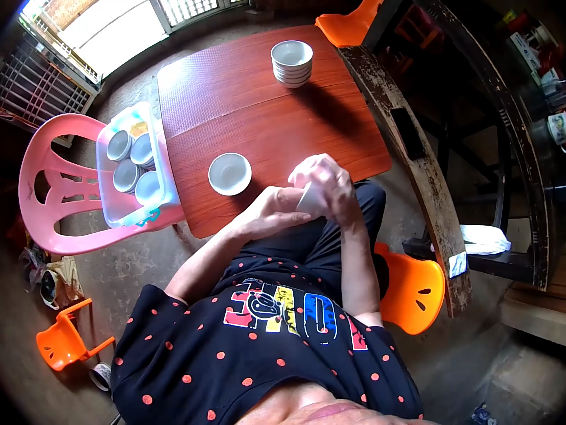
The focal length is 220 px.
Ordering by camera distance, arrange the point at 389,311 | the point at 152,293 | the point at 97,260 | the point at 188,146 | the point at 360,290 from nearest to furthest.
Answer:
1. the point at 152,293
2. the point at 360,290
3. the point at 188,146
4. the point at 389,311
5. the point at 97,260

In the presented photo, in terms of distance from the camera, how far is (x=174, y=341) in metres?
0.189

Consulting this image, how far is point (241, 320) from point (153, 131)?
0.512 m

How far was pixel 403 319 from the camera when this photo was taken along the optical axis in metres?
0.659

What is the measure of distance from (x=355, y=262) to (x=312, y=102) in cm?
44.7

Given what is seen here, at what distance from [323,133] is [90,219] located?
1.499 m

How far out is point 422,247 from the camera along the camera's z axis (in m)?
0.914

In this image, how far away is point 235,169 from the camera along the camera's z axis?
515mm

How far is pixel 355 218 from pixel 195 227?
1.281ft

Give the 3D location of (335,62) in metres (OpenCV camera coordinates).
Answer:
(0.165, -0.477, 0.556)

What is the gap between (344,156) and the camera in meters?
0.550

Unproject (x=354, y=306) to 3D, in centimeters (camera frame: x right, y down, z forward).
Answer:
(13.8, 18.3, 37.6)

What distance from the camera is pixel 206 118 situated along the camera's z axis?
1.771ft

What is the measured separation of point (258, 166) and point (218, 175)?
0.105m

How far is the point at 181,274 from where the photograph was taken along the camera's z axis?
34.6 cm

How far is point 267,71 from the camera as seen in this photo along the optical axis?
0.548 m

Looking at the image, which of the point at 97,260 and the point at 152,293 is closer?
the point at 152,293

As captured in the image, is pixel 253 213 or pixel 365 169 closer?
pixel 253 213

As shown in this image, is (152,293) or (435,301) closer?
(152,293)

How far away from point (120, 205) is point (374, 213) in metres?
0.729

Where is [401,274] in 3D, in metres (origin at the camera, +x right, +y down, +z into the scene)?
(0.468, 0.248, 0.748)

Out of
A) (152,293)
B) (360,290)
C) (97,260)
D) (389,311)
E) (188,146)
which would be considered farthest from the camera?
(97,260)

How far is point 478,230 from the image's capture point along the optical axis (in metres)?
0.575
